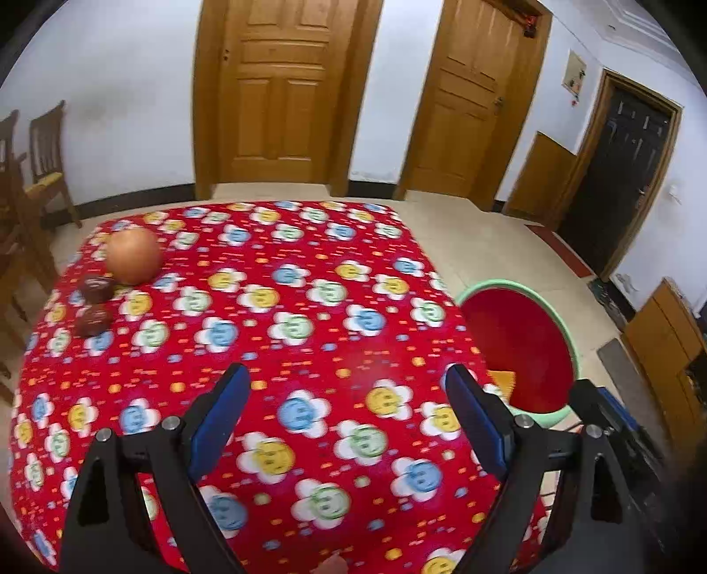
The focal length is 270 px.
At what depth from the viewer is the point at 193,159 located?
1266mm

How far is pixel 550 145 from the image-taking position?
1670mm

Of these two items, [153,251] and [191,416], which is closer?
[191,416]

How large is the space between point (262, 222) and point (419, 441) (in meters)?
0.333

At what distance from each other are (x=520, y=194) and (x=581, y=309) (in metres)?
1.226

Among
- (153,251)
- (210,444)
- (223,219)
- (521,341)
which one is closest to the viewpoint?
(210,444)

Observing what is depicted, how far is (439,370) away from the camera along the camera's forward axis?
0.800 feet

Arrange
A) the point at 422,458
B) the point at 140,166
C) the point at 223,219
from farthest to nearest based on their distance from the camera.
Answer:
the point at 140,166, the point at 223,219, the point at 422,458

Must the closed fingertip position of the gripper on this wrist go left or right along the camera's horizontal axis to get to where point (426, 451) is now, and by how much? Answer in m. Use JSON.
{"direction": "right", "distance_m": 0.061}

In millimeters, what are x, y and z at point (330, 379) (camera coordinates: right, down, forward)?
(-17, 74, 220)

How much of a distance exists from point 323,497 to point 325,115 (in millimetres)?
1858

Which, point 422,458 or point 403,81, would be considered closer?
point 422,458

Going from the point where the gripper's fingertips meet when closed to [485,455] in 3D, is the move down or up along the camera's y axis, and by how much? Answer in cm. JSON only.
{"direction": "down", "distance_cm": 1.7}

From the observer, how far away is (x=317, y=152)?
1.666 metres

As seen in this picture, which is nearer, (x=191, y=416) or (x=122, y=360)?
(x=191, y=416)

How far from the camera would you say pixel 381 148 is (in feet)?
5.062

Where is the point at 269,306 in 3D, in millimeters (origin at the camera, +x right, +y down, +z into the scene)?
(-82, 14, 267)

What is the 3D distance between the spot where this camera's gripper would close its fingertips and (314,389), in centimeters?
9.8

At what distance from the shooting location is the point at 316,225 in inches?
14.99

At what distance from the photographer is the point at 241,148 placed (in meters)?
1.512

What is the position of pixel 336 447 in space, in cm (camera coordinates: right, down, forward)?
(-1.1, 11.7, 18.1)

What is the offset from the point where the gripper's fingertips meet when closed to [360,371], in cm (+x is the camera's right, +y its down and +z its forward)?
(0.9, 3.4, 10.0)

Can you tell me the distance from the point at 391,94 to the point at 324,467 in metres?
1.727

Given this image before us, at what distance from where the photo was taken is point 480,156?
1931mm

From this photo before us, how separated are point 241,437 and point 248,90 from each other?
1810mm

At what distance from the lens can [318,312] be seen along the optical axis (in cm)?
27.2

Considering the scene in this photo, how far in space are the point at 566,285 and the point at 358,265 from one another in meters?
1.999
